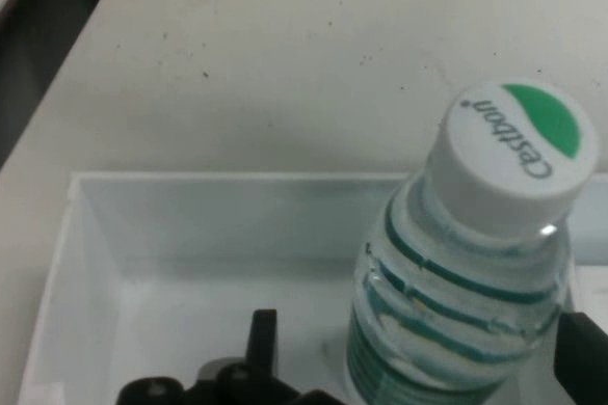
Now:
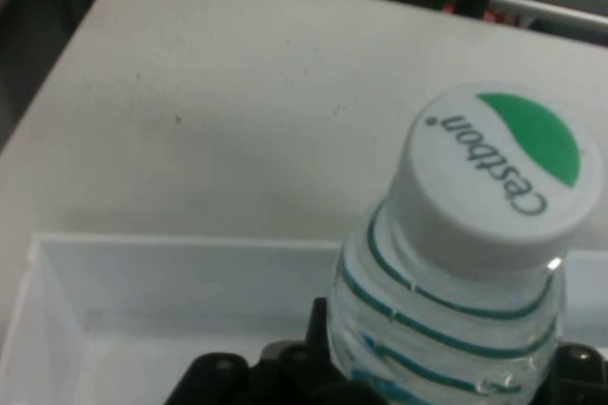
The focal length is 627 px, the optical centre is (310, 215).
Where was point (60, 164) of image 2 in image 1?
[92, 121]
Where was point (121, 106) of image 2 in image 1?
[148, 64]
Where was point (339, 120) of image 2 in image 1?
[366, 71]
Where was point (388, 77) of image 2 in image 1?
[414, 27]
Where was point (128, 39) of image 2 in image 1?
[153, 0]
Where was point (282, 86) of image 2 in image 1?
[307, 40]
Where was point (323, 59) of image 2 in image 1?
[348, 12]
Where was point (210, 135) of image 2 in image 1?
[237, 90]
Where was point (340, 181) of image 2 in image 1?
[369, 130]
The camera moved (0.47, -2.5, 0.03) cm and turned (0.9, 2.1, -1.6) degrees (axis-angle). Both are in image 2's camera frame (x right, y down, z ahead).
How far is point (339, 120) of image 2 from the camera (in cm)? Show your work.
Same point in image 1: (366, 71)
Lens distortion: small
Without the rotation = (366, 71) rotated by (-0.9, -2.1, 1.6) degrees = (347, 83)
Shift in y = 83 - 120 = -37 px
Pixels from centre = 83 - 215 = -132 px
Depth = (focal length × move down - pixels from centre × move ahead) / shift = (627 × (-2.5) - (-132) × 0.03) / (-37) = (-1567.5 - (-3.96)) / (-37) = -1563.54 / (-37) = 42.3 cm
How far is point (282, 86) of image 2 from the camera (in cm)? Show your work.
Same point in image 1: (307, 40)
Lens distortion: small
Without the rotation = (307, 40) rotated by (-0.9, -2.1, 1.6) degrees = (289, 50)
Shift in y = 50 - 86 = -36 px
Pixels from centre = 50 - 215 = -165 px
Depth = (focal length × move down - pixels from centre × move ahead) / shift = (627 × (-2.5) - (-165) × 0.03) / (-36) = (-1567.5 - (-4.95)) / (-36) = -1562.55 / (-36) = 43.4 cm
